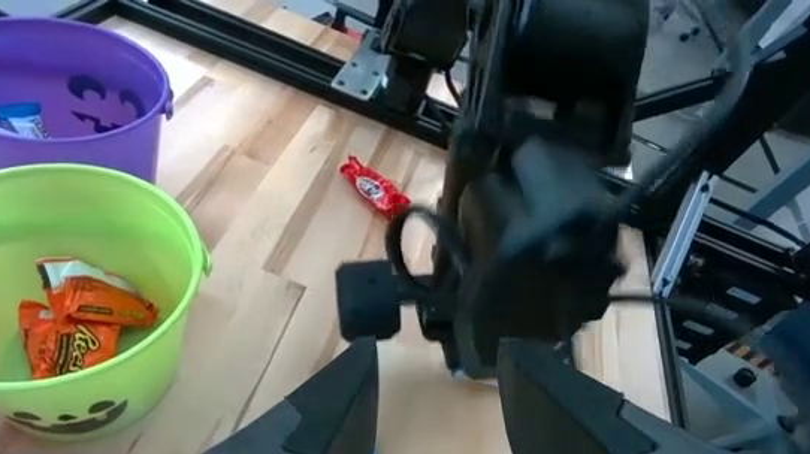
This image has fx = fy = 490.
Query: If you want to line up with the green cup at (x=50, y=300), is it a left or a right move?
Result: Left
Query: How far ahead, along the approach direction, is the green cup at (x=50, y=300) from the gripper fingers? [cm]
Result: Roughly 19.4 centimeters
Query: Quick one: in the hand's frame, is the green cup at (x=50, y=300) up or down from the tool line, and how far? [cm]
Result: 7.0 centimeters down
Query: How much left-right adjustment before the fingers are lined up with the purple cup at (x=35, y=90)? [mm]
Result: 305 millimeters left
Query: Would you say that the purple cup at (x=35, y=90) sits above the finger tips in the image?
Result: Yes
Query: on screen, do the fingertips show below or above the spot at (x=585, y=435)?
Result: Above
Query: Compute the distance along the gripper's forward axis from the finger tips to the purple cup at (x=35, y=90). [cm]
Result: Roughly 32.0 centimeters
